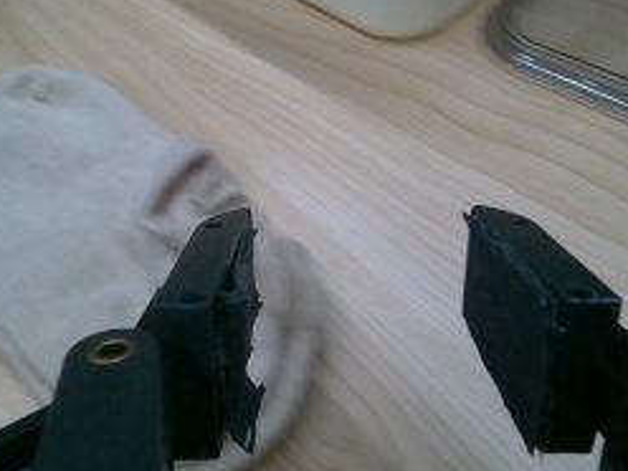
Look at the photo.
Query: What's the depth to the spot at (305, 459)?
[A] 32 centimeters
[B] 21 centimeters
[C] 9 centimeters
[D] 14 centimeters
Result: D
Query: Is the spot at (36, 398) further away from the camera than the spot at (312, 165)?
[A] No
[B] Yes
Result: A
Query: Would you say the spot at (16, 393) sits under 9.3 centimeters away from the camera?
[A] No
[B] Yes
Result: A
